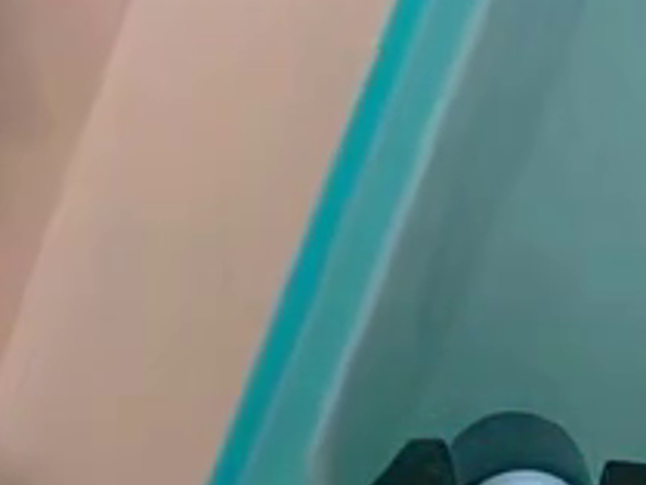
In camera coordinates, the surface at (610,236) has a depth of 5 in.
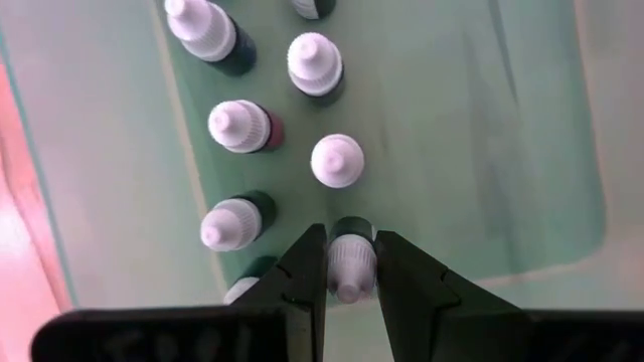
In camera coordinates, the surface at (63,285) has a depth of 6 in.
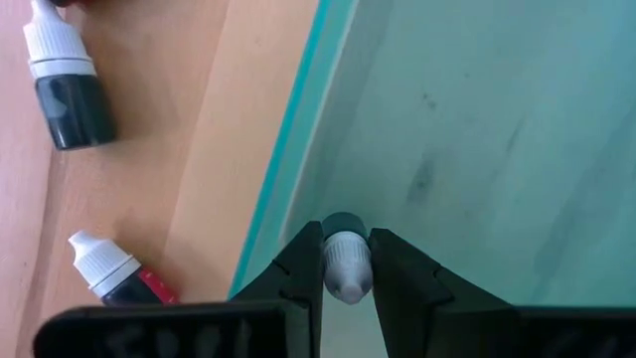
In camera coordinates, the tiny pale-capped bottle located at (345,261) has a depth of 4 in.
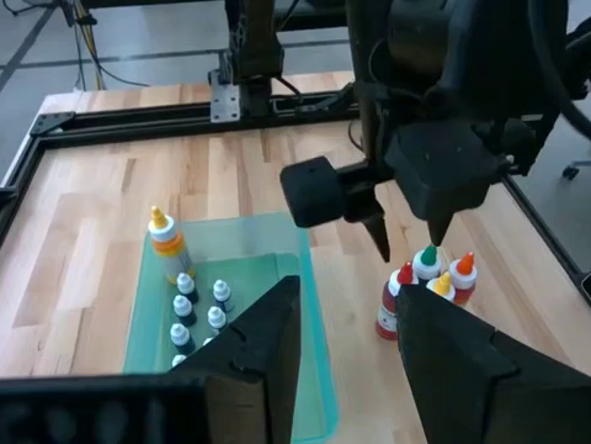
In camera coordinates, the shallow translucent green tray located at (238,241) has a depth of 21 in.
